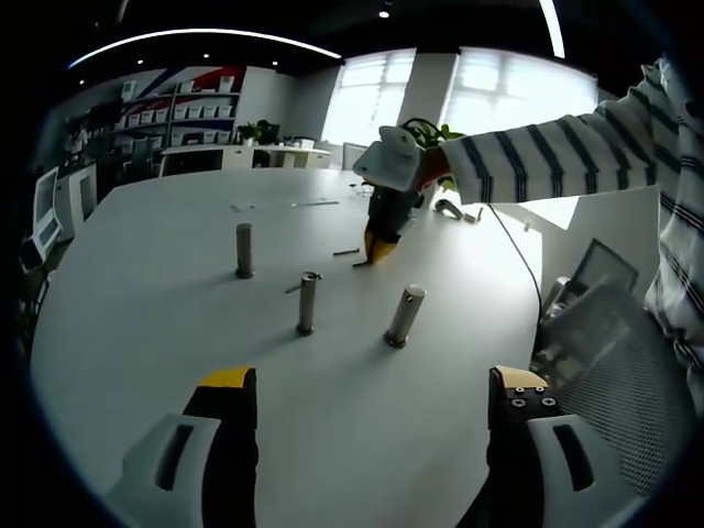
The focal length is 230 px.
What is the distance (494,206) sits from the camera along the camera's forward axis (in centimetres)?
214.6

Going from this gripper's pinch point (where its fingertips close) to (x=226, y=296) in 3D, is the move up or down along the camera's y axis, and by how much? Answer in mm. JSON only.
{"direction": "up", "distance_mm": 29}

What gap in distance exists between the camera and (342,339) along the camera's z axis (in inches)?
8.65

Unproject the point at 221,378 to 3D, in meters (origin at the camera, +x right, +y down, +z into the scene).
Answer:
(-0.067, 0.051, 0.083)

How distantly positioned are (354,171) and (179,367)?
0.278 metres

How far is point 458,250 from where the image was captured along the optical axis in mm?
529

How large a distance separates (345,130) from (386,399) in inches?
158.80

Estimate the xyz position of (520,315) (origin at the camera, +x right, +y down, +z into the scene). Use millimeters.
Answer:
(265, 79, 335)

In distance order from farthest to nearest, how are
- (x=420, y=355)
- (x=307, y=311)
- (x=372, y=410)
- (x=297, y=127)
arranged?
(x=297, y=127)
(x=420, y=355)
(x=307, y=311)
(x=372, y=410)

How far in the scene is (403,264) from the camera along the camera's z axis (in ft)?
1.289

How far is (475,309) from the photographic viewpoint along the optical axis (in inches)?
12.58

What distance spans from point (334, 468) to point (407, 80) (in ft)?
11.999

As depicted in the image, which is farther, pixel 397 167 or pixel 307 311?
pixel 397 167

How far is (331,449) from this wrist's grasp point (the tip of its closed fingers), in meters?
0.071

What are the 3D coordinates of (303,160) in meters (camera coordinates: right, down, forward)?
(-0.909, -1.540, 2.935)

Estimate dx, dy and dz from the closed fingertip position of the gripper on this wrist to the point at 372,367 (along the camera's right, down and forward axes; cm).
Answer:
(0.1, 3.0, 8.2)

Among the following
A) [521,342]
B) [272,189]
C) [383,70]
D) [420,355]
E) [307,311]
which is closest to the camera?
[307,311]

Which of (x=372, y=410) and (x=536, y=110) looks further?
(x=536, y=110)

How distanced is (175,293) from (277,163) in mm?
3967

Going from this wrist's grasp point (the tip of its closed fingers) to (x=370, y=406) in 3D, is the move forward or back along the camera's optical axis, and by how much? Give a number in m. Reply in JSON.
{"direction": "forward", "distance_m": 0.046}

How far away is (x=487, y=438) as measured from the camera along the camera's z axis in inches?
5.65

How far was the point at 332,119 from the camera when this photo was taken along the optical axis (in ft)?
11.462

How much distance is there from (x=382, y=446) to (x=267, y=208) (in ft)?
1.643

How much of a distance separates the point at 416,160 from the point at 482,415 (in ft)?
0.905

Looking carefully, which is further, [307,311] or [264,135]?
[264,135]

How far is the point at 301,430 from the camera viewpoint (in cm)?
13.1

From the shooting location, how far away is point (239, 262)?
0.251m
